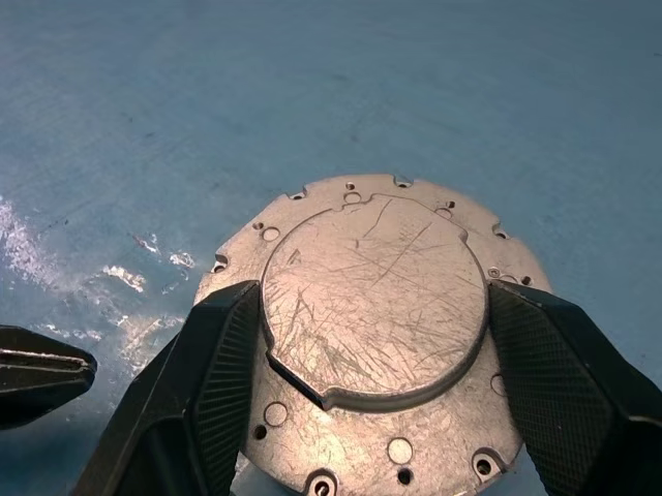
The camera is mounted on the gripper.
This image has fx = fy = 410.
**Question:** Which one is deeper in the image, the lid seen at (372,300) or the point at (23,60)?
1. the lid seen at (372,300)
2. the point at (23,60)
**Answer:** 2

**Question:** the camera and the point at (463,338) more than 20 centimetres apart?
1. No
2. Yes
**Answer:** 1

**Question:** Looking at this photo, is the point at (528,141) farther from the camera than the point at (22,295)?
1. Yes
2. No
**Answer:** 1

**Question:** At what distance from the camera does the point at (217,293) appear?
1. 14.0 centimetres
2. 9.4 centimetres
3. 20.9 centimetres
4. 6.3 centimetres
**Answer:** 2

